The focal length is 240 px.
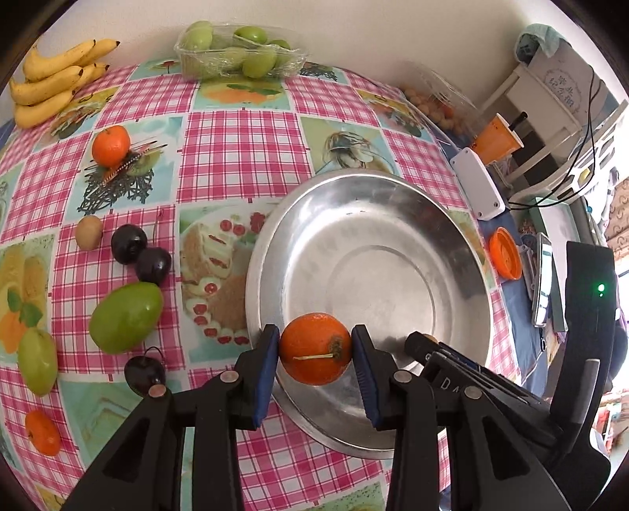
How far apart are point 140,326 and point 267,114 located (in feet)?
0.794

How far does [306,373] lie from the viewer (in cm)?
10.1

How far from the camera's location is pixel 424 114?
0.340 metres

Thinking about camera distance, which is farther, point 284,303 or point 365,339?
point 284,303

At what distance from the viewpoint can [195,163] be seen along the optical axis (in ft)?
0.599

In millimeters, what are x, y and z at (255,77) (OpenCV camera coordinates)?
(-79, -263, 244)

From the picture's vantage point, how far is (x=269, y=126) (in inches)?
8.75

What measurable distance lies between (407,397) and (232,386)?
5.6 centimetres

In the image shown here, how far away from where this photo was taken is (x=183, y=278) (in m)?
0.152

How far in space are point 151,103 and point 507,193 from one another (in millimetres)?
715

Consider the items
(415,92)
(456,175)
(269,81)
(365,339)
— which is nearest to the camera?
(365,339)

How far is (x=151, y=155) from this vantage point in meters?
0.170

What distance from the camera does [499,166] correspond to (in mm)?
438

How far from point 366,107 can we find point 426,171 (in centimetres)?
13.2

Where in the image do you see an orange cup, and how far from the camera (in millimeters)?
[496, 138], 301 millimeters

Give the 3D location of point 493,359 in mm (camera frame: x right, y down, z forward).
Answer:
(223, 110, 223)

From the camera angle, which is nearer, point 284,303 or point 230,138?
point 284,303

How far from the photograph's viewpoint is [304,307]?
0.567 feet
